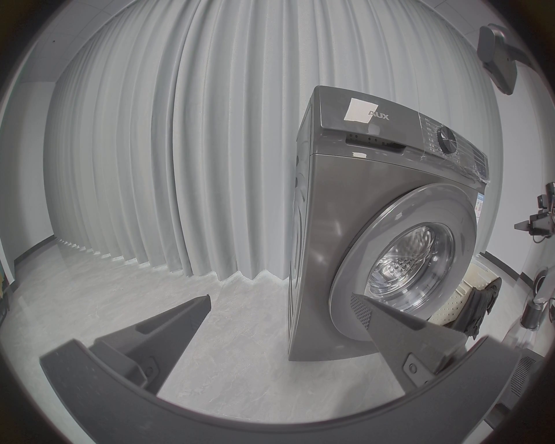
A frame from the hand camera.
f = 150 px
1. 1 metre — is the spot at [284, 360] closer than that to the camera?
Yes
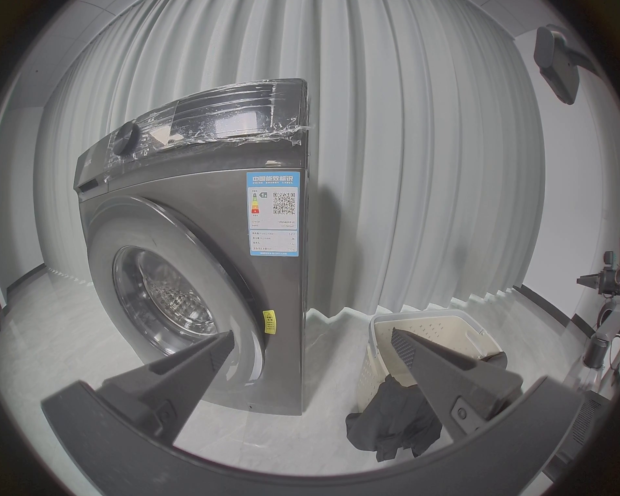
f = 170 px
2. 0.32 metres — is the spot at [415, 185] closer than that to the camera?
No
